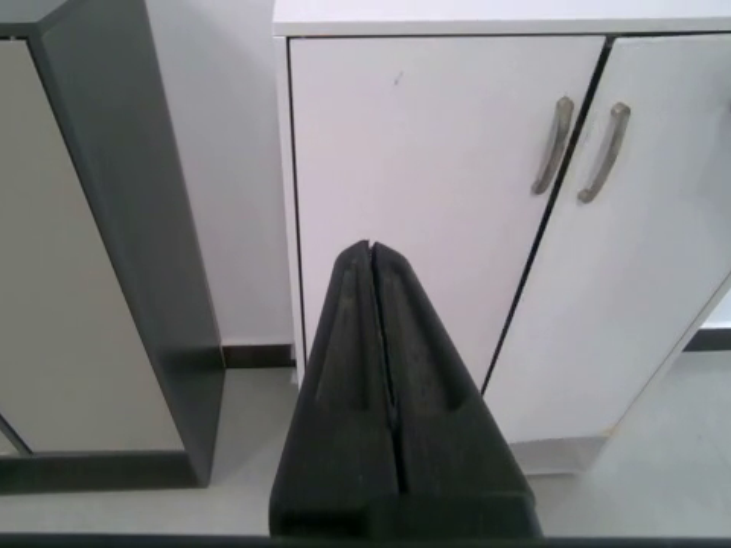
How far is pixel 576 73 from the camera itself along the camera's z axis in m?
0.427

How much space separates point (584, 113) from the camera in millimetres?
454

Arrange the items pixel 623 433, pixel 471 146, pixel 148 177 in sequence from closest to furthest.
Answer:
pixel 471 146, pixel 148 177, pixel 623 433

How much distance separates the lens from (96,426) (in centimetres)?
71.4

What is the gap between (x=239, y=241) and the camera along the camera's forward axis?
857mm

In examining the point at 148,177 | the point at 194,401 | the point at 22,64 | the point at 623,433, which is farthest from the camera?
the point at 623,433

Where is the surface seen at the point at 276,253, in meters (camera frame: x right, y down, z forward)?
(-0.159, -0.037, 0.880)

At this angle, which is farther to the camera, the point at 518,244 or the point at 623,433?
the point at 623,433

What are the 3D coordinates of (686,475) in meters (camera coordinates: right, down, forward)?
(0.594, 0.376, 0.958)

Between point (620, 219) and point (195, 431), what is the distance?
687 millimetres

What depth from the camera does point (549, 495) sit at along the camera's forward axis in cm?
91.1

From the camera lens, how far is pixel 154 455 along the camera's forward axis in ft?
2.574

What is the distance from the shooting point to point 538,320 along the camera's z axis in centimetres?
64.0

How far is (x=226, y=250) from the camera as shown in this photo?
0.870 meters

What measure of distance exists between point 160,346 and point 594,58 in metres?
0.576

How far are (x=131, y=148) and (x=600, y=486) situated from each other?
37.59 inches

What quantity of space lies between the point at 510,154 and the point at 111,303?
17.86 inches

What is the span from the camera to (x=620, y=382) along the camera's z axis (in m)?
0.762

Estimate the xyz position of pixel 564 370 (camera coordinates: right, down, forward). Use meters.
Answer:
(0.280, 0.137, 0.723)

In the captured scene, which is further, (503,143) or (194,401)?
(194,401)

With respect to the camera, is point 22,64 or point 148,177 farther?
point 148,177

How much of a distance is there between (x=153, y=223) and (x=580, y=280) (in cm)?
52.8

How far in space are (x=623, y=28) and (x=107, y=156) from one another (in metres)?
0.469
